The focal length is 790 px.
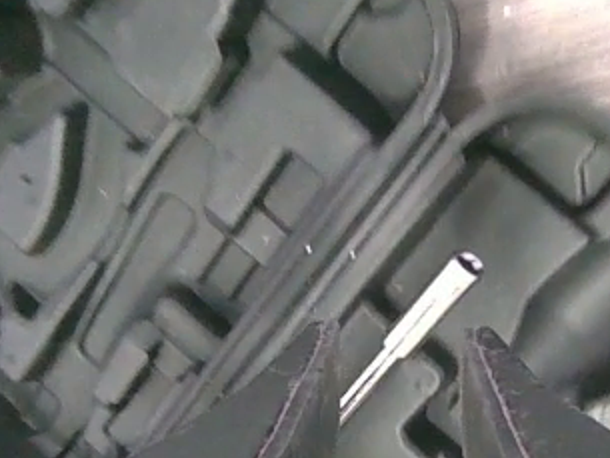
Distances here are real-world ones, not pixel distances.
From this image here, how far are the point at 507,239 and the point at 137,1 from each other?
0.128 meters

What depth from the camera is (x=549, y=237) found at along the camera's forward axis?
7.95 inches

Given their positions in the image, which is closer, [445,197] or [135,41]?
[445,197]

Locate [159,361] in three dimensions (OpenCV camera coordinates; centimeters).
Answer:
(-4.9, 4.5, 27.7)

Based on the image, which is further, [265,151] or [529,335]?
[265,151]

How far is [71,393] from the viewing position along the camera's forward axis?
309mm

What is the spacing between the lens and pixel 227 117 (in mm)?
240

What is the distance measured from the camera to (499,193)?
204 mm

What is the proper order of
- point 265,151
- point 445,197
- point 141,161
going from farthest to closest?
point 141,161, point 265,151, point 445,197

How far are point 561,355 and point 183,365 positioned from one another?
13.0cm

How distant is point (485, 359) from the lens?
118mm

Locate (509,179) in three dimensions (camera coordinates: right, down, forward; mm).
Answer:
(54, -13, 203)

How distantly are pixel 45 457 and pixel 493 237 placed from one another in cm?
21.2

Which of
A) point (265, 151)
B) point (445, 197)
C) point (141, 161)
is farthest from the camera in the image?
point (141, 161)

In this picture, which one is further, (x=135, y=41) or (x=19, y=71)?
(x=19, y=71)

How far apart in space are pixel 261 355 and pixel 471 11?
0.388ft

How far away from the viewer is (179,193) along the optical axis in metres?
0.265

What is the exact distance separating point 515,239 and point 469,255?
19mm

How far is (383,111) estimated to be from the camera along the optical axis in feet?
0.731

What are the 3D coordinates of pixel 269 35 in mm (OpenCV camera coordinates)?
(-10, -57, 236)

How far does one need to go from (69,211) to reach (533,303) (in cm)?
16.6

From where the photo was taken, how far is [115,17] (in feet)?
0.816

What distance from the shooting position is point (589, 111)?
0.193m
